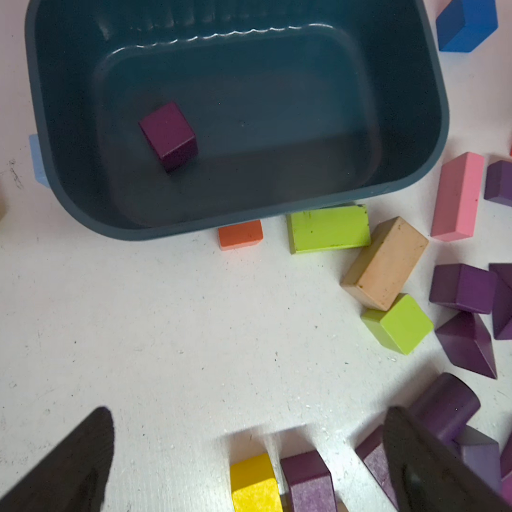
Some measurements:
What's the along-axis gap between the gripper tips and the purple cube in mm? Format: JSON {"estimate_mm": 54}
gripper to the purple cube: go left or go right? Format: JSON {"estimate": "right"}
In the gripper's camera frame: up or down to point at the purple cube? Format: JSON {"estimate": "down"}
